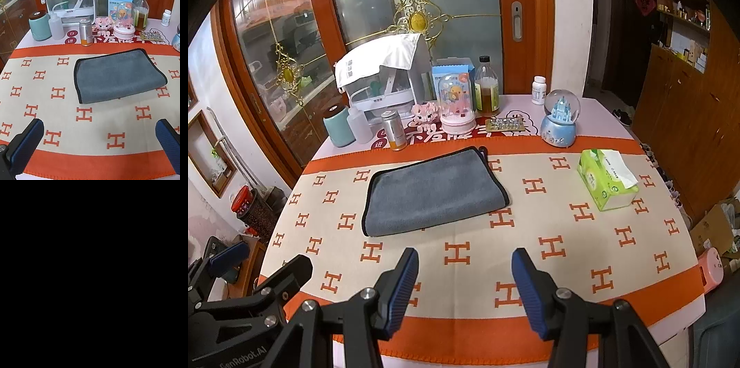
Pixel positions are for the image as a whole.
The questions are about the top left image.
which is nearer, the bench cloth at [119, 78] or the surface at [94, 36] the bench cloth at [119, 78]
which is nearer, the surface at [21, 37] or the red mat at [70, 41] the red mat at [70, 41]
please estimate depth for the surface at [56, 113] 39 centimetres
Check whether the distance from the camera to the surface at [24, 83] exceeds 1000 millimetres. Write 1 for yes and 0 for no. 0
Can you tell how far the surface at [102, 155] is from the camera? 31 centimetres
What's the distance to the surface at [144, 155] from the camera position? 30 centimetres
